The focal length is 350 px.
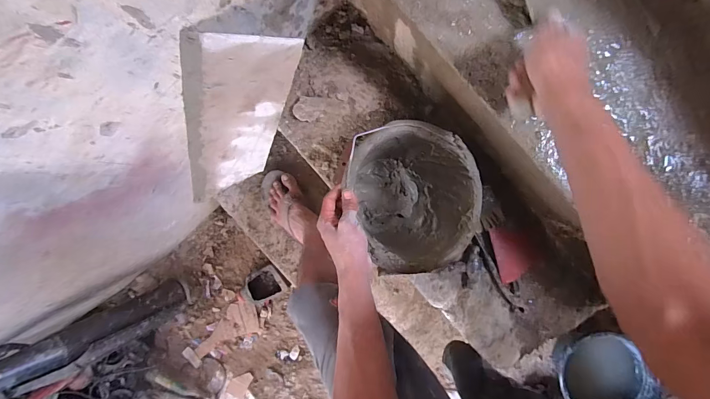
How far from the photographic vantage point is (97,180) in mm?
625

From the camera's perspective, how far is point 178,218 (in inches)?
43.72

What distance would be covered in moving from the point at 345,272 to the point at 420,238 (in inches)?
9.29

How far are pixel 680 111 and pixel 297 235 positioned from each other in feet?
2.610

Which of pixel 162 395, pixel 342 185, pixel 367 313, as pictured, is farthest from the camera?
pixel 162 395

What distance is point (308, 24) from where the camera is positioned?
713 millimetres

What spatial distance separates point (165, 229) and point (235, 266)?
0.333 meters

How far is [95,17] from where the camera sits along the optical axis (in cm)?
36.9

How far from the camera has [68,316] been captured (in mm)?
1202

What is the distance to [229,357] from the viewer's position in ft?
4.430

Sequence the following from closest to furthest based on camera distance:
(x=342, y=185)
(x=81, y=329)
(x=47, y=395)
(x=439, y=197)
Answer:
(x=342, y=185)
(x=439, y=197)
(x=81, y=329)
(x=47, y=395)

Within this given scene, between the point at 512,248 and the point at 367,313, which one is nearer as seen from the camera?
the point at 367,313

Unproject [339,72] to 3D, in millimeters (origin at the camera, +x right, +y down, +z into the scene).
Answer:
(-33, -267, 729)

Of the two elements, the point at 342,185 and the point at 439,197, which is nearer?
the point at 342,185

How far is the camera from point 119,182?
693 mm

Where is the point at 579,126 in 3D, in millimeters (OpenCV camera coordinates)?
(229, -74, 354)

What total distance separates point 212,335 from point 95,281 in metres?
0.468

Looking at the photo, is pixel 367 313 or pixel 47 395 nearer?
pixel 367 313

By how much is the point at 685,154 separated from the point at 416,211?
1.408ft

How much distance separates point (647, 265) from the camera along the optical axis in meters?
0.307

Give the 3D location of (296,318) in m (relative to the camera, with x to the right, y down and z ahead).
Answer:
(-0.090, 0.185, 0.541)

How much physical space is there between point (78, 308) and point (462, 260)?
1.288 m

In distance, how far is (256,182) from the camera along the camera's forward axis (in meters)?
1.040
